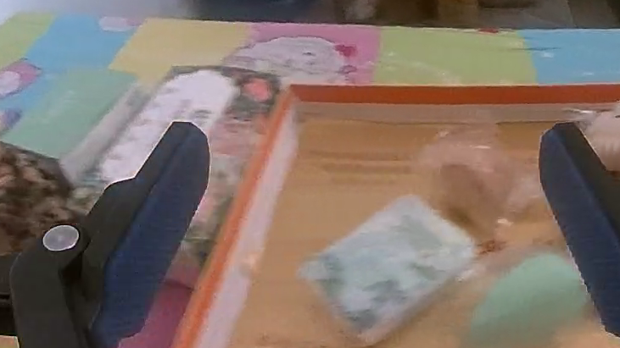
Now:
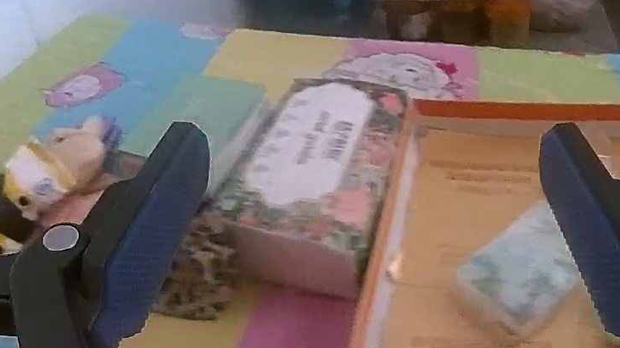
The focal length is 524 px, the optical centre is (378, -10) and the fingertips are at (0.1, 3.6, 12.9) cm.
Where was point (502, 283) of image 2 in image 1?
[344, 285]
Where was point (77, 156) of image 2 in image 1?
out of view
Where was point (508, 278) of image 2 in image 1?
[351, 279]
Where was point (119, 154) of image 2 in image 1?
[0, 145]
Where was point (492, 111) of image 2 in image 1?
[371, 95]
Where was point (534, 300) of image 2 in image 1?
[379, 305]
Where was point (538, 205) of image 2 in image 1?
[402, 200]
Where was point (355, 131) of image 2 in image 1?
[212, 119]
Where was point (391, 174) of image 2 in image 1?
[248, 163]
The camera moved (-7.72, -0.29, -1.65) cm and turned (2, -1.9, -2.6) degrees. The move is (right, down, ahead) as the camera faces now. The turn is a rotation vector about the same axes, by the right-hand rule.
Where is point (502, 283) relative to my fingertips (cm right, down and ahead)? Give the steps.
Match in image 1: (344, 285)
Lens distortion: too large to triangulate
Estimated depth ≈ 22.9 cm
Right of the camera ≈ 6.2 cm
Down from the camera ≈ 14.8 cm
Offset = (right, down, depth) - fingertips = (6.2, 14.8, 22.9) - (0.1, 3.6, 12.9) = (6.1, 11.2, 10.0) cm
Would closing now pinch that exact spot? no
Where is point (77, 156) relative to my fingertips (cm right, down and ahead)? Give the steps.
Match in image 1: out of view, so can't triangulate
Estimated depth ≈ 28.7 cm
Right of the camera ≈ -19.5 cm
Down from the camera ≈ 10.8 cm
Offset = (right, down, depth) - fingertips = (-19.5, 10.8, 28.7) - (0.1, 3.6, 12.9) = (-19.6, 7.2, 15.8) cm
Would closing now pinch that exact spot? no
